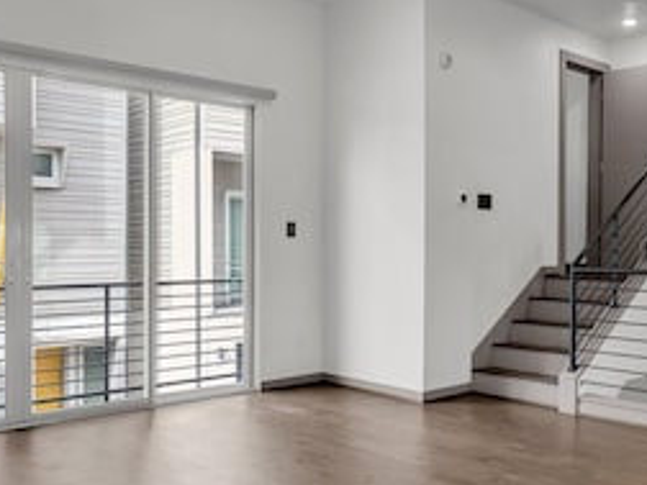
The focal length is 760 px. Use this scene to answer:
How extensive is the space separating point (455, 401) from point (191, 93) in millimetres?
3123

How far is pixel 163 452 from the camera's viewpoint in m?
4.61

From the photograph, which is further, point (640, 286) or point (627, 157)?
point (627, 157)

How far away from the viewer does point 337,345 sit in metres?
6.54

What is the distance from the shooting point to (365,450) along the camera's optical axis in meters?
4.51

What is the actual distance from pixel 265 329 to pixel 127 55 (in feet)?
7.73

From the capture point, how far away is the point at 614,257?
709 cm

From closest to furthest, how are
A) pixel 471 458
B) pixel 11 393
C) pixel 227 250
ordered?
pixel 471 458 → pixel 11 393 → pixel 227 250

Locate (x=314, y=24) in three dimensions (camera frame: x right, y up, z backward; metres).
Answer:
(-0.04, 1.89, -6.62)

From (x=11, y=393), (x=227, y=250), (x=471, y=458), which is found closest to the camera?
(x=471, y=458)

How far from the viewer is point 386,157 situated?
19.9 feet

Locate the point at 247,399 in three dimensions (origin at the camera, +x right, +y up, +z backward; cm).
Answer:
(-56, -122, -606)

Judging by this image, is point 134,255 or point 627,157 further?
point 627,157

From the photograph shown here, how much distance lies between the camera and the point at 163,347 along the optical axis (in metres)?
5.93

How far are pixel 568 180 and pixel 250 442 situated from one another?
14.1ft

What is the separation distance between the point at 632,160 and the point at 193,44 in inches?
167

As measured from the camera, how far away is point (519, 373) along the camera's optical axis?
5983 millimetres

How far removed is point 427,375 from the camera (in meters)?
5.77

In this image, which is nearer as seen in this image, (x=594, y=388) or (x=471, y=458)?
(x=471, y=458)

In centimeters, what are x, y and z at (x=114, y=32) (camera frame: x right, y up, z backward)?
(-143, 147, -554)

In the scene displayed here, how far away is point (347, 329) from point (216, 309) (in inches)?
43.1

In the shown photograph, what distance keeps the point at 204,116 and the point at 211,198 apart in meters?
0.65

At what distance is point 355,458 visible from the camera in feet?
14.3
